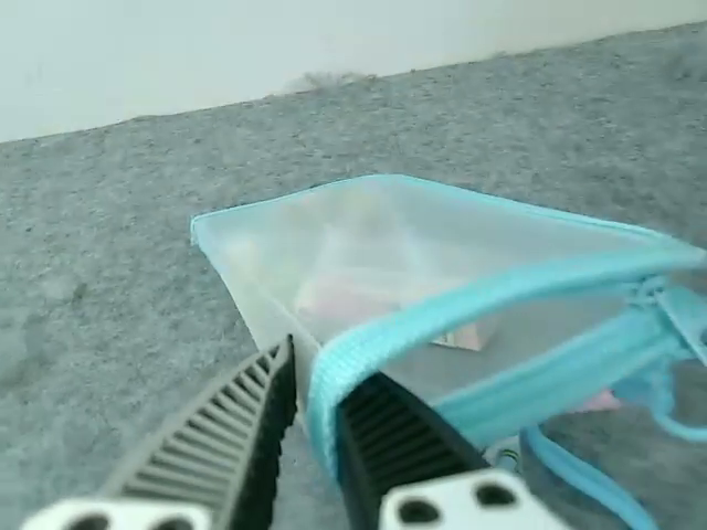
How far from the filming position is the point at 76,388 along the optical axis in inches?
9.24

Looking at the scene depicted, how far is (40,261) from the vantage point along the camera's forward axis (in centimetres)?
30.5

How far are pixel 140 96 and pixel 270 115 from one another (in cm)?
10.7

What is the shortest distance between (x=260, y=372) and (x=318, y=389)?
0.050 feet

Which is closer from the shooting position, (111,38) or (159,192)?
(159,192)

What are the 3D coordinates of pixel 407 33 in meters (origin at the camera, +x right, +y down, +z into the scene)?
(0.045, -0.189, 0.408)

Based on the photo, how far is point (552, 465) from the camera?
18.5 centimetres

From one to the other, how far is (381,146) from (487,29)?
0.156 meters

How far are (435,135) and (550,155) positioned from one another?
79mm

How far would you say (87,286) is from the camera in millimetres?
284

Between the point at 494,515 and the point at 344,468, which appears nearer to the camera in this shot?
the point at 494,515

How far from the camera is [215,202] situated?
32.8 cm

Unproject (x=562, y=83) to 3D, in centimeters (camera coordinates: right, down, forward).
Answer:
(16.4, -14.3, 39.0)

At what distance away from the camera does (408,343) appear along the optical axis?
0.104 meters

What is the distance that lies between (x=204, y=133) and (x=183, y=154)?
3.0 centimetres

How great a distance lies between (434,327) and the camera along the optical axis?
4.17 inches

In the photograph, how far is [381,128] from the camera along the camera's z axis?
37.2cm

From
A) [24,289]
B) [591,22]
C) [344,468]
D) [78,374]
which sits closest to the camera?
[344,468]

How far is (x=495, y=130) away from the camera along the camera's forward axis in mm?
354

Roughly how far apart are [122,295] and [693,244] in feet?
1.000

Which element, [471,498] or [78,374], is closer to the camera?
[471,498]

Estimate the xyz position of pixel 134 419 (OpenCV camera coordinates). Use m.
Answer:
(-0.096, 0.067, 0.220)

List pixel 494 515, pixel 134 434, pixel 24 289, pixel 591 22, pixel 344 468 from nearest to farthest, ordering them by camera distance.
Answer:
pixel 494 515, pixel 344 468, pixel 134 434, pixel 24 289, pixel 591 22
